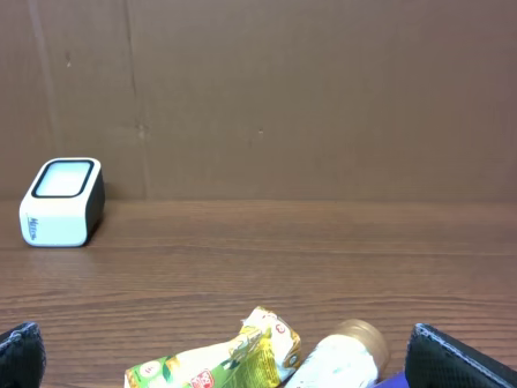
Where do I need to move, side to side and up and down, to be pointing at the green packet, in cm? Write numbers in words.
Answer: one centimetre left, fourteen centimetres down
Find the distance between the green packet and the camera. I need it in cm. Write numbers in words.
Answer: twenty-five centimetres
